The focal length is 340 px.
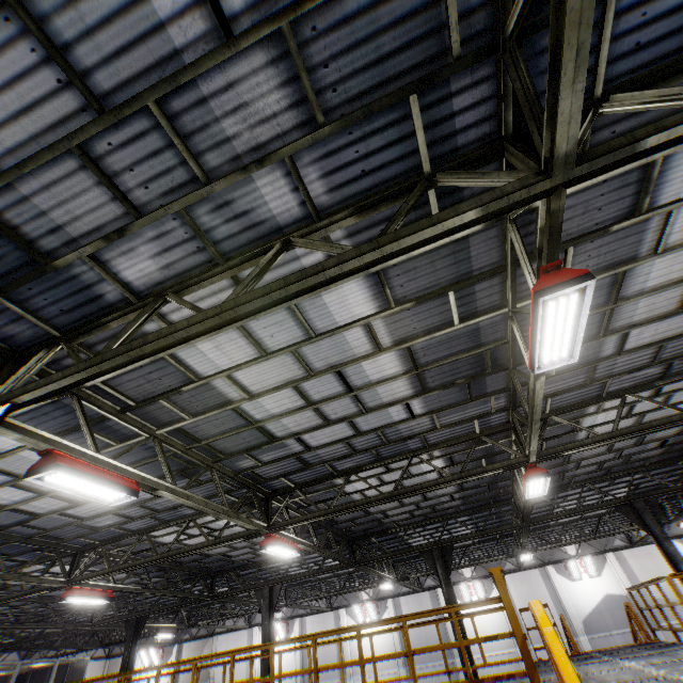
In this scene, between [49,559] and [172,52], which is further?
[49,559]

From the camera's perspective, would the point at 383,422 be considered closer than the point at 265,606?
Yes

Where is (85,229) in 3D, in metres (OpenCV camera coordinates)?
(-3.08, -1.34, 4.11)

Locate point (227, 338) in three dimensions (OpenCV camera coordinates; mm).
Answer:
(-1905, -45, 5723)

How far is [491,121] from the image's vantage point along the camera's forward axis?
12.5 feet

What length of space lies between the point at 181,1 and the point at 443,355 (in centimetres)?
609

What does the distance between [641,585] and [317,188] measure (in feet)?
47.0

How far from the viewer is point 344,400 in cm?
755

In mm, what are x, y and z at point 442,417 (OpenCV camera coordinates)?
(2575, 1948, 8719)

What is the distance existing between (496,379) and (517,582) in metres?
25.3

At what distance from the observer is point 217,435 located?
25.9 ft

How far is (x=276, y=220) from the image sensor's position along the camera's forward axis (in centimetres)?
433

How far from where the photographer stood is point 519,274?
18.2 ft

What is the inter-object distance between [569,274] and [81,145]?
211 inches

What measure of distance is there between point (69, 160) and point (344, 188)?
2927mm

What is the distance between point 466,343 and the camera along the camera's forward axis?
6.64 meters

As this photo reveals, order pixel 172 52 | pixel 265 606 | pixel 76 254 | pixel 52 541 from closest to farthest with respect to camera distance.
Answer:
pixel 172 52 < pixel 76 254 < pixel 52 541 < pixel 265 606

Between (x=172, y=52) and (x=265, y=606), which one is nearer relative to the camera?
(x=172, y=52)

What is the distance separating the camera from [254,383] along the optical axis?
22.0ft

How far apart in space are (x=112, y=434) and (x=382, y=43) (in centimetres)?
827

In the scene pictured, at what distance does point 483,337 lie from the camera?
259 inches

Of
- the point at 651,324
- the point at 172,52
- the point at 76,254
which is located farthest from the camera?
the point at 651,324

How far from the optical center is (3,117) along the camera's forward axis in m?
3.24
